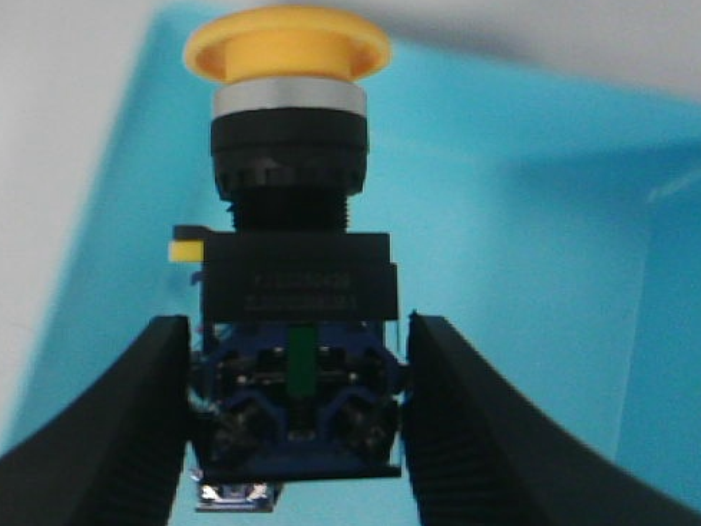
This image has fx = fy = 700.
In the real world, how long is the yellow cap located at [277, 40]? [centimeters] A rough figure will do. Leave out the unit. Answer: 4
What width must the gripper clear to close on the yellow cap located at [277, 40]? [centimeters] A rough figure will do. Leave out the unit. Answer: 1
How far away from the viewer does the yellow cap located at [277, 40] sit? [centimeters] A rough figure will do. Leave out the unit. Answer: 12
